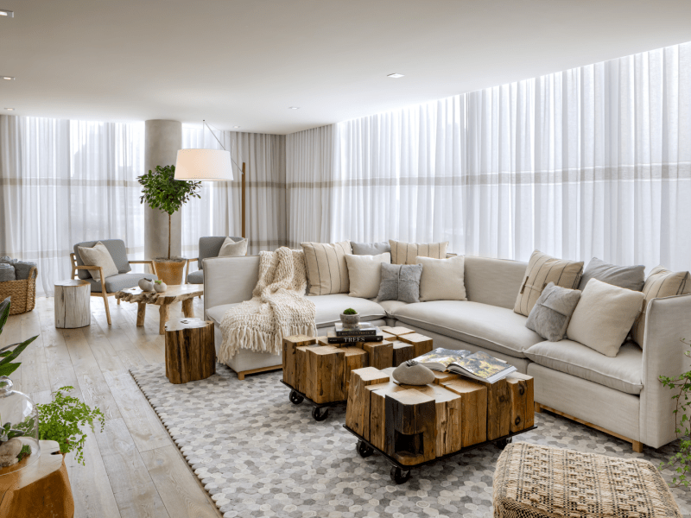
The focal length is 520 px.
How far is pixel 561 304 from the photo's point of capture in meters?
3.28

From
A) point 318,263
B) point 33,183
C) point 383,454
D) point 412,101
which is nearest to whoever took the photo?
point 383,454

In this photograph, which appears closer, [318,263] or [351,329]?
[351,329]

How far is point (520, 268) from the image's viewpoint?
13.8 ft

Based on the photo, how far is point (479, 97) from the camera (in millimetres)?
4977

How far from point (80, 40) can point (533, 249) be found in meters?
3.92

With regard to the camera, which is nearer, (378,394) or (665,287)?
(378,394)

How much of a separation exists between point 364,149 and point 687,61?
3.90 metres

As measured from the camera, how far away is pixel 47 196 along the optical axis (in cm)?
717

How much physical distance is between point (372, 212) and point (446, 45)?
325cm

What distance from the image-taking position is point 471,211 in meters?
5.11

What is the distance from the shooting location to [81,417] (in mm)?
1978

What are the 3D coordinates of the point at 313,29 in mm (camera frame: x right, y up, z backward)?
(-203, 1476, -3314)

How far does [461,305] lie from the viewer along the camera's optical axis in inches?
169

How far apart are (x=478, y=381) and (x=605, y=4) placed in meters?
2.15

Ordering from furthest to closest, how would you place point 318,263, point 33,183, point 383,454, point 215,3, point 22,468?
point 33,183 > point 318,263 > point 215,3 > point 383,454 > point 22,468

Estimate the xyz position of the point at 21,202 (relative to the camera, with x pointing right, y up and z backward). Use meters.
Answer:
(-4.42, 0.77, -7.02)

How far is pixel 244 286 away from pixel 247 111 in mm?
2787

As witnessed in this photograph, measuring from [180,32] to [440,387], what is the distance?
2.77 metres

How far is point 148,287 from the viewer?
4750 mm

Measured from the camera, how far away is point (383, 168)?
255 inches

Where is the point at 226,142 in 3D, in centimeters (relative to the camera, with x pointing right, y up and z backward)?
(-187, 185, -812)
